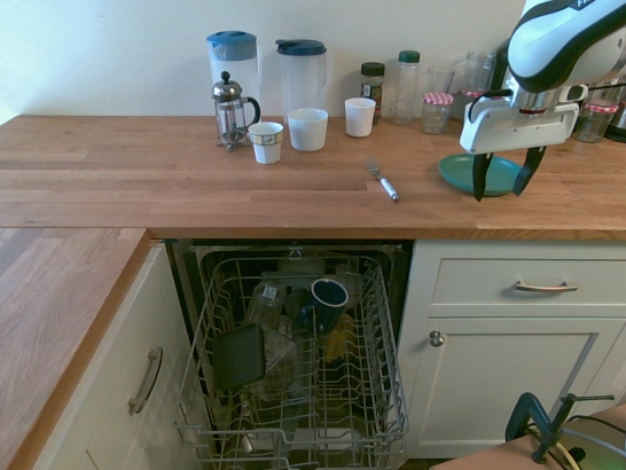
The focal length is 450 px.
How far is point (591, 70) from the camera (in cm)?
56.5
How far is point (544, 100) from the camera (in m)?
0.684
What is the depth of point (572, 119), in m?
0.749
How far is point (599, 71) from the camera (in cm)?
57.3
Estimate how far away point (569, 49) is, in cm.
52.1
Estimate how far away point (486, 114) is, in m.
0.699
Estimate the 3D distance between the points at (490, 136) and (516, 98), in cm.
6.6
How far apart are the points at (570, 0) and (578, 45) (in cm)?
4.9
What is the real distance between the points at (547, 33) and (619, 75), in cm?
14.9
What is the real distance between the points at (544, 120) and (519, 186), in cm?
12.5
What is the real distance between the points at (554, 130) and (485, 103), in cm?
14.6
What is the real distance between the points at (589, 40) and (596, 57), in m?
0.059
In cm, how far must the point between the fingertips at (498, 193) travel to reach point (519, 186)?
4.1
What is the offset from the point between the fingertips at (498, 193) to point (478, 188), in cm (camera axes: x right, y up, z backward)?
-4.7, 0.3, 3.1
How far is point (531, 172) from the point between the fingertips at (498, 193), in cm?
6.4
